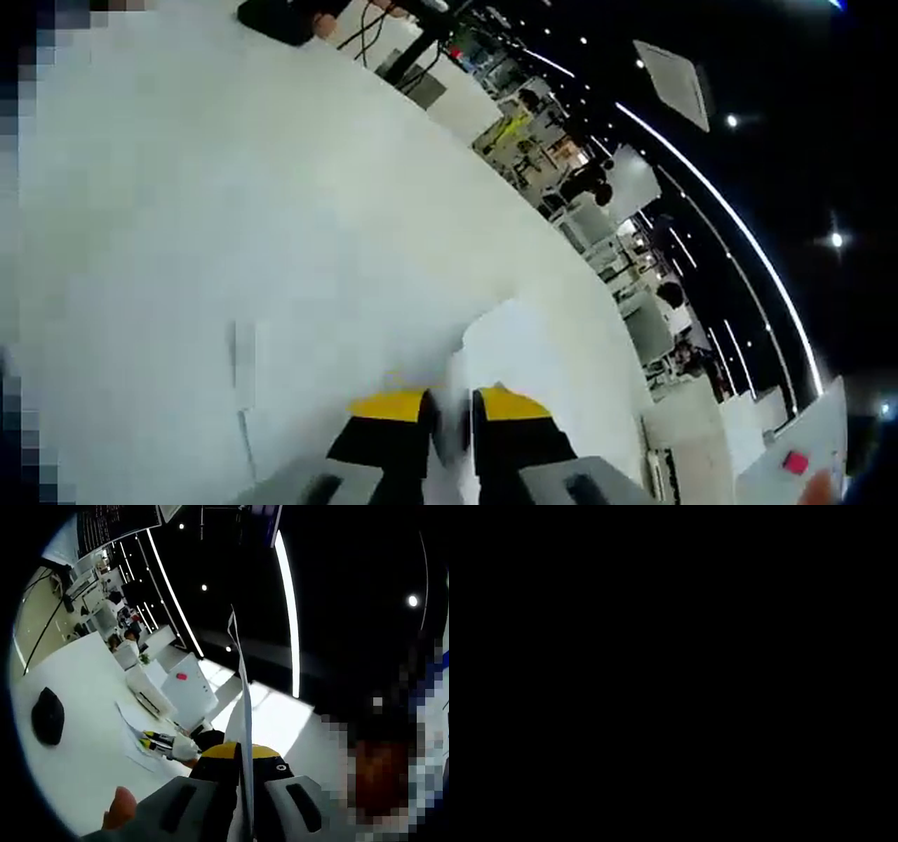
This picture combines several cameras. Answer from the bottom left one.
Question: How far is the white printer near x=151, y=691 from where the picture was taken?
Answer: about 3 ft

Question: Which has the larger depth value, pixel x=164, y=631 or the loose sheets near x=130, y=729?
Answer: pixel x=164, y=631

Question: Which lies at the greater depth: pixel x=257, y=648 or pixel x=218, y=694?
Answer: pixel x=218, y=694

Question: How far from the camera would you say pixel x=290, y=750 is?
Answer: about 8 ft

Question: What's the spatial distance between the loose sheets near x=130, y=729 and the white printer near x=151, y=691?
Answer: about 2 ft

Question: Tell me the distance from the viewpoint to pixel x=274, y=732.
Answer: about 9 ft

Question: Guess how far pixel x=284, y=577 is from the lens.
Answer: about 5 ft

